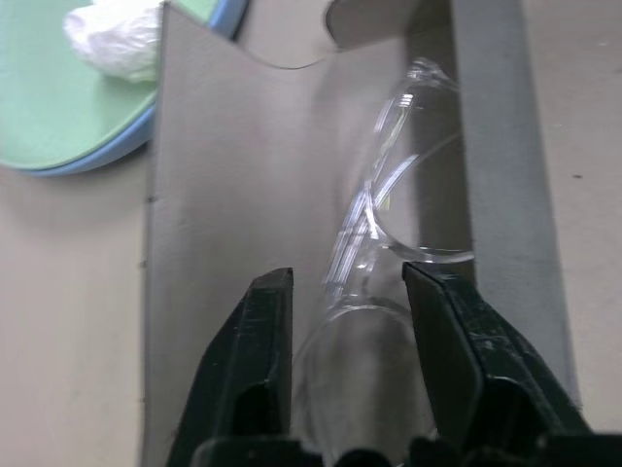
The range from the camera to the point at (97, 125) is 193 mm.
Seen from the camera, the point at (247, 74) lies at a depth of 151 mm.
The image puts the point at (386, 261) at a depth of 133 mm.
From where the picture was taken, the point at (173, 237) is about 125 mm away.
The point at (86, 440) is at a depth of 177 mm.
The point at (328, 358) has a depth from the camera of 138 mm.
Measured in 3D, the distance from the point at (328, 358) to the point at (97, 125) is 162 mm.
